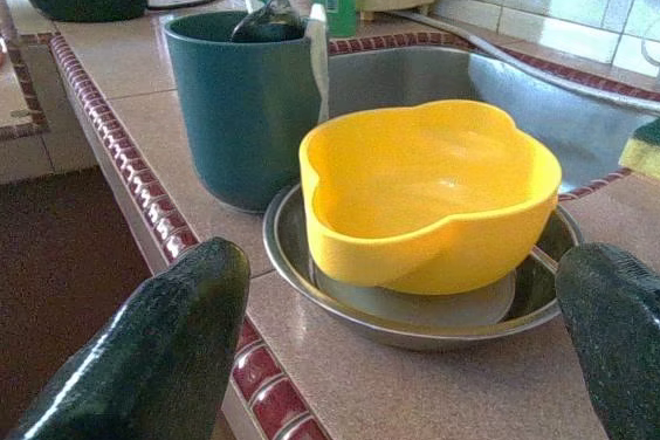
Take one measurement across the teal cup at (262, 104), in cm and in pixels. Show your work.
Physical size ≈ 7.4 cm
Edges: (183, 122), (318, 92)
Size in the image = √((318 - 183)² + (122 - 92)²) = 138 px
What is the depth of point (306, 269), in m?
0.197
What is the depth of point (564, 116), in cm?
54.9
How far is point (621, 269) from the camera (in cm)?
8.0
